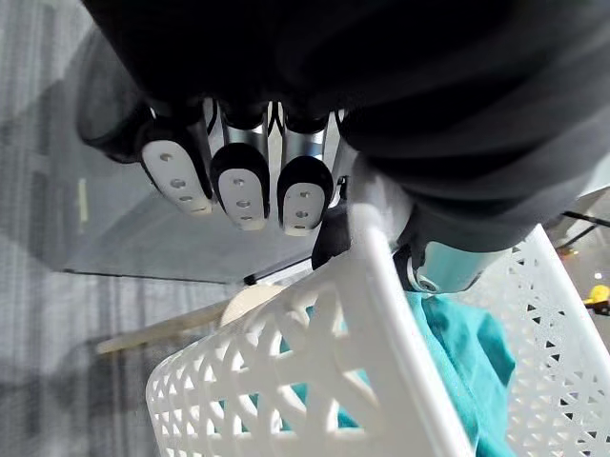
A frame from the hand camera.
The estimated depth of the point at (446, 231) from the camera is 3.1 in.
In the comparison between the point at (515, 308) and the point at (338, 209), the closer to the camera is the point at (338, 209).
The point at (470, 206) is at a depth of 2.7 in.
